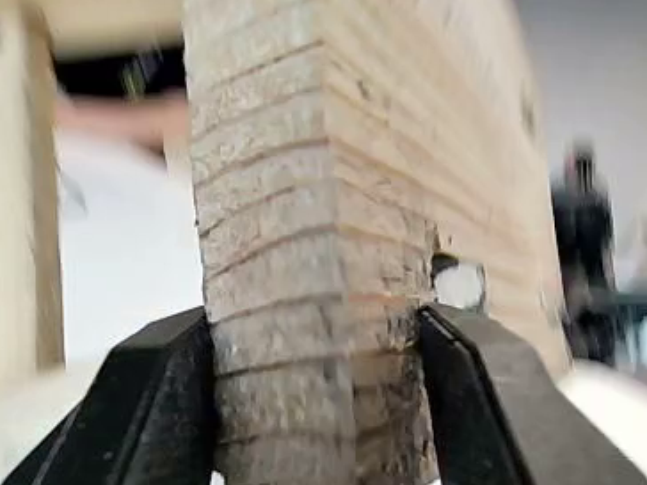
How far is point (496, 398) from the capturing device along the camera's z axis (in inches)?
2.50

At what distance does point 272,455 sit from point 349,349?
0.067ft

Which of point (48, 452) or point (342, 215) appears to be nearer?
point (48, 452)

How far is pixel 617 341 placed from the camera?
0.316m

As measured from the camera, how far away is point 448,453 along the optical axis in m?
0.075

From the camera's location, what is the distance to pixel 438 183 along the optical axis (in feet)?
0.394

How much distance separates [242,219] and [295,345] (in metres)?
0.023

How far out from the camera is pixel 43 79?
0.486 feet

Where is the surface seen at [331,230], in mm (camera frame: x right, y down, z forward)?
(1, -2, 82)

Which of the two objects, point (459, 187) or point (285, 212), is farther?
point (459, 187)

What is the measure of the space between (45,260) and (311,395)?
97 millimetres

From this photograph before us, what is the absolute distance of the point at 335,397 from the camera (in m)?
0.078

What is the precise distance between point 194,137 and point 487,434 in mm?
68

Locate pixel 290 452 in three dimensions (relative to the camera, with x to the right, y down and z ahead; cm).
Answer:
(-0.5, 3.2, 7.9)

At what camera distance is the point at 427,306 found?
95mm

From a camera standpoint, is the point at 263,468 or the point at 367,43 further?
the point at 367,43

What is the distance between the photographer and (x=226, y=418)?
84mm

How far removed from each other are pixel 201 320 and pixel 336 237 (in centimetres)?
2.6

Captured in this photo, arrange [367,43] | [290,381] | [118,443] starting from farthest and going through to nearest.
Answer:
[367,43] → [290,381] → [118,443]

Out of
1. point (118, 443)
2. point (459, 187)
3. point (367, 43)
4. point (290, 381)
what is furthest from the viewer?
point (459, 187)

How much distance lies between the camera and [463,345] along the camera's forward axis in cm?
7.5

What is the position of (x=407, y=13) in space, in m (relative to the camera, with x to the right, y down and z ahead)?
(0.018, -0.049, 0.121)
